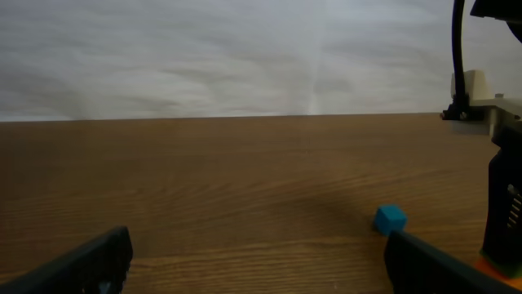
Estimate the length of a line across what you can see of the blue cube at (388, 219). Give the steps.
Actual span ≈ 3.7 cm
Endpoints: (378, 229), (399, 210)
Span in the image = √((399 - 378)² + (229 - 210)²) = 28 px
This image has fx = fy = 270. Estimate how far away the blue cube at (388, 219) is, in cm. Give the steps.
Depth = focal length · actual span / span in the image = 270 · 3.7 / 28 = 35.7 cm
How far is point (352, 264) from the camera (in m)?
0.299
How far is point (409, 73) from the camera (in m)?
0.665
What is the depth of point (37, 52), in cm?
50.9
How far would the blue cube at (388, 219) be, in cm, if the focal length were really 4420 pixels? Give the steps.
Depth = focal length · actual span / span in the image = 4420 · 3.7 / 28 = 584.1 cm
